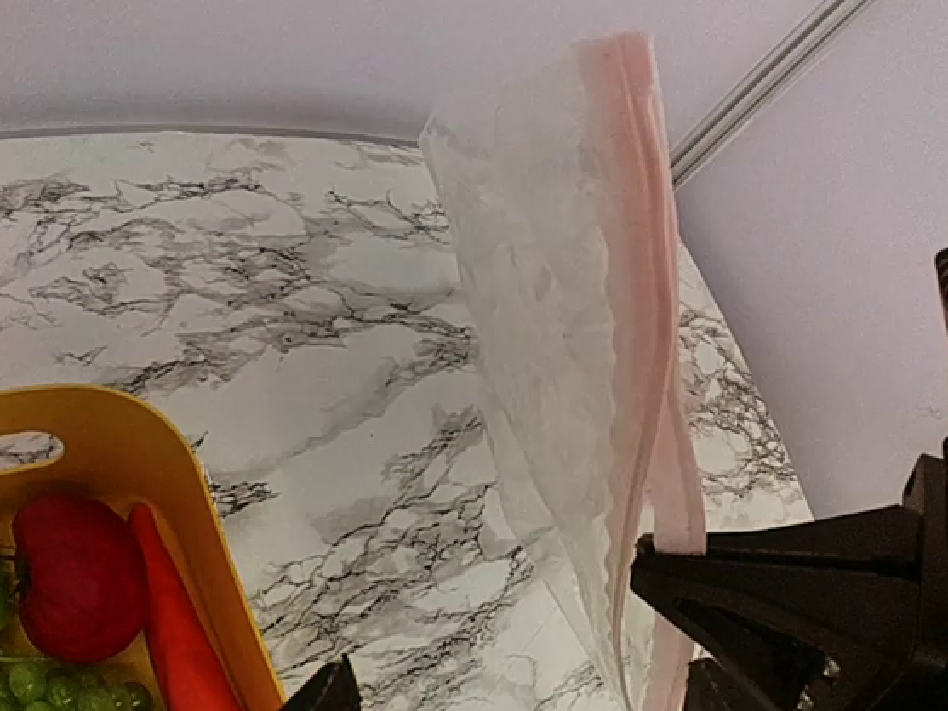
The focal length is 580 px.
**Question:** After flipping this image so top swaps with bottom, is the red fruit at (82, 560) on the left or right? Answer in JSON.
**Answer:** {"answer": "left"}

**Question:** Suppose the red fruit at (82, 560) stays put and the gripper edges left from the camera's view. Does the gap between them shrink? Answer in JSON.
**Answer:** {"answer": "yes"}

